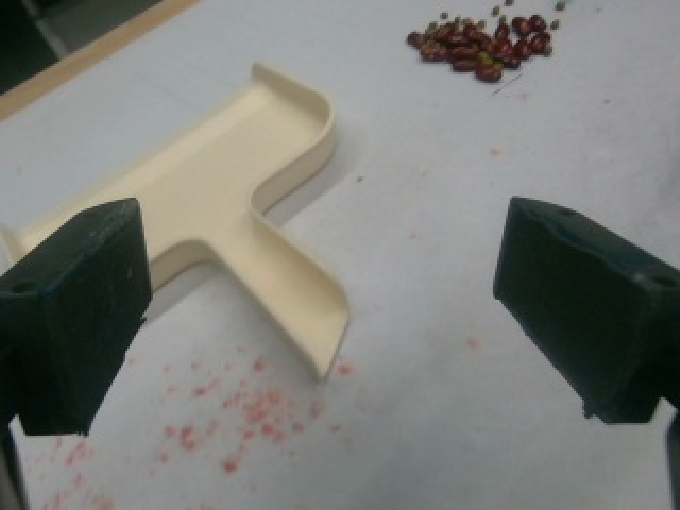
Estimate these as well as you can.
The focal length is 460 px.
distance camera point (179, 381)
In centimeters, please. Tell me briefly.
The camera is separated from point (179, 381) by 17 centimeters.

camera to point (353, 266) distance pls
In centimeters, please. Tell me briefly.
The depth of point (353, 266) is 20 centimeters.

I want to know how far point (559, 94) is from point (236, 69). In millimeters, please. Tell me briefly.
The vector from point (559, 94) to point (236, 69) has a length of 201 millimeters.

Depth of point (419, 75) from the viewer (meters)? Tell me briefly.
The range from the camera to point (419, 75) is 0.27 meters.

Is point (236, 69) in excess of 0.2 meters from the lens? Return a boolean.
true

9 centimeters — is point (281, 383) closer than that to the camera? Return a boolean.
false

